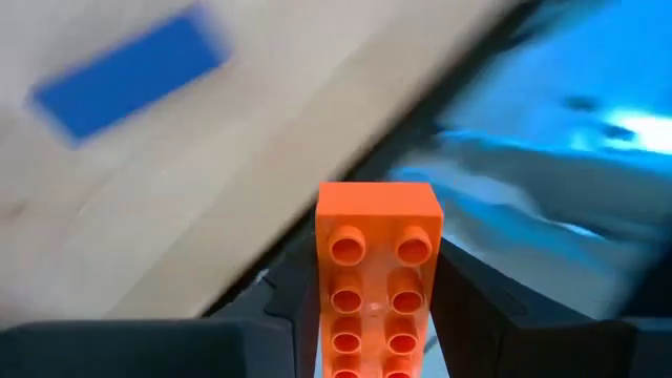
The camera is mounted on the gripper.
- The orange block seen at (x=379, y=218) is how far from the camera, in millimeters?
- Its depth is about 84 millimeters.
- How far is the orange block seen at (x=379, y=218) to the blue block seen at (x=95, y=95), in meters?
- About 0.174 meters apart.
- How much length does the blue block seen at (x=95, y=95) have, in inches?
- My estimate is 3.6 inches.
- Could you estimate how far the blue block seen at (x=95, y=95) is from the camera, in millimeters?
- Close to 174 millimeters.
